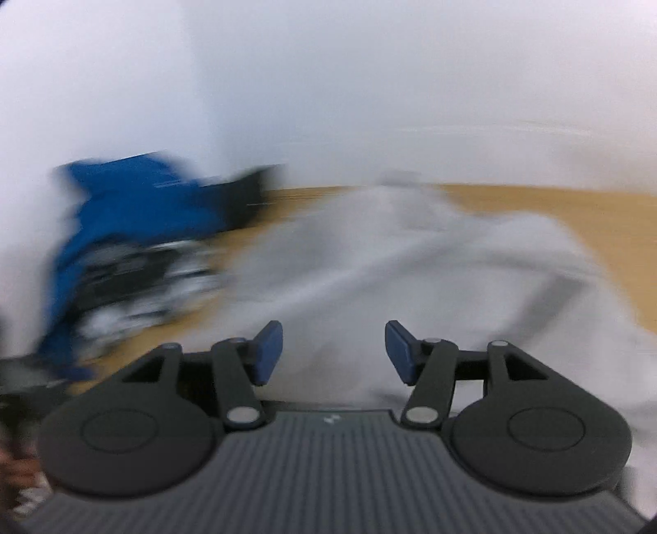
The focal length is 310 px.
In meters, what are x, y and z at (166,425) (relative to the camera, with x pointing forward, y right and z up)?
(0.052, -0.036, -0.030)

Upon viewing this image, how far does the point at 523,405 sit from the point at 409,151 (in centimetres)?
62.1

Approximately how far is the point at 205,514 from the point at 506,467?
5.2 centimetres

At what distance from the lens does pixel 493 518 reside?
32 mm

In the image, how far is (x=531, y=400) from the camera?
0.058 metres

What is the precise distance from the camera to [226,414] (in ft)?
0.198

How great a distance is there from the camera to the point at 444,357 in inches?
3.47

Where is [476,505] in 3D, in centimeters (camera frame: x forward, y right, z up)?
(3.6, 2.3, -3.5)

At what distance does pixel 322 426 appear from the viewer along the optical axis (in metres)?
0.057

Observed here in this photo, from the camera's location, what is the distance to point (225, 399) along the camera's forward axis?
0.215 ft

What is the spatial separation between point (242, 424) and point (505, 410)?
58 millimetres

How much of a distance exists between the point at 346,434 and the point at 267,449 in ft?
0.051

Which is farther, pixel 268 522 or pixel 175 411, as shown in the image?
pixel 175 411

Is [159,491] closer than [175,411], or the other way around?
[159,491]

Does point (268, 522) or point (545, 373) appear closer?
point (268, 522)

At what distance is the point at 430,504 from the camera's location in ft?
0.123

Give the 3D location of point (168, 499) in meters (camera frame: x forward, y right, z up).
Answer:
(0.035, -0.027, -0.035)

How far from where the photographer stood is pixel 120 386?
6.2cm

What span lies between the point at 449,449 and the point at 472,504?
15mm

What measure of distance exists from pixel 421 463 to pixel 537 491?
0.023 meters

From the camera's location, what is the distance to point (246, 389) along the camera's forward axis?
0.071m
